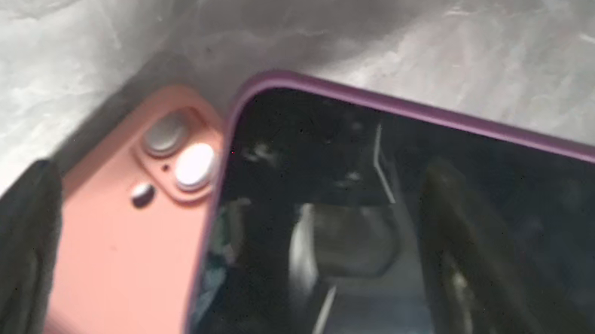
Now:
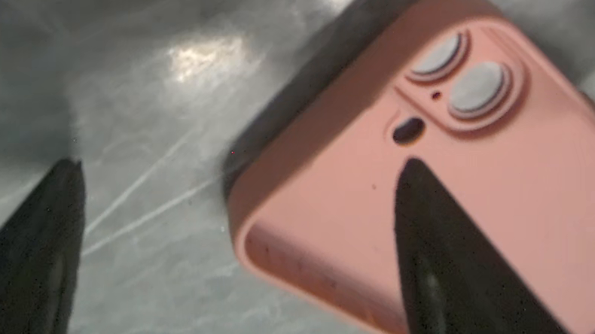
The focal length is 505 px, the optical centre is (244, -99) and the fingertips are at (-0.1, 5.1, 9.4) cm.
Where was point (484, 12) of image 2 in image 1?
[198, 102]
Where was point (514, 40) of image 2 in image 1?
[214, 126]
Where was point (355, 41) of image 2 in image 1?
[111, 119]
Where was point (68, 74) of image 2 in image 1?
out of view
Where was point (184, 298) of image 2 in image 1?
out of view
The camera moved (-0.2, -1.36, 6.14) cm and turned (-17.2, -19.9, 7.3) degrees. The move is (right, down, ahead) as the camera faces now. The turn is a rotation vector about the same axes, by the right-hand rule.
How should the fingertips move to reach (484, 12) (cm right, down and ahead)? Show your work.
In image 1: (198, 102)
Lens distortion: small
Without the rotation = (198, 102) rotated by (17.2, 19.9, -7.3) degrees = (390, -63)
Parallax in x = 390 - 484 = -94 px
Pixels from centre = 390 - 244 = 146 px
Depth = (focal length * move right - pixels from centre * move ahead) / parallax = (505 * (-0.2) - 146 * 6.14) / (-94) = (-101 - 896.44) / (-94) = -997.44 / (-94) = 10.6 cm
Right of the camera = (x - centre x) * depth / focal length = (484 - 244) * 10.6 / 505 = 5.0 cm
Down from the camera = (y - centre y) * depth / focal length = (12 - (-99)) * 10.6 / 505 = 2.3 cm
Offset = (right, down, depth) - fingertips = (5.0, 2.3, 10.6) - (-0.1, 5.1, 9.4) = (5.1, -2.8, 1.2) cm
Would the fingertips close on that exact spot? no
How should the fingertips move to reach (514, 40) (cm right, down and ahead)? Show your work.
In image 1: (214, 126)
Lens distortion: small
Without the rotation = (214, 126) rotated by (17.2, 19.9, -7.3) degrees = (408, -43)
Parallax in x = 408 - 514 = -106 px
Pixels from centre = 408 - 244 = 164 px
Depth = (focal length * move right - pixels from centre * move ahead) / parallax = (505 * (-0.2) - 164 * 6.14) / (-106) = (-101 - 1006.96) / (-106) = -1107.96 / (-106) = 10.5 cm
Right of the camera: about 5.6 cm
Down from the camera: about 2.7 cm
Offset = (right, down, depth) - fingertips = (5.6, 2.7, 10.5) - (-0.1, 5.1, 9.4) = (5.7, -2.4, 1.1) cm
Would the fingertips close on that exact spot? no
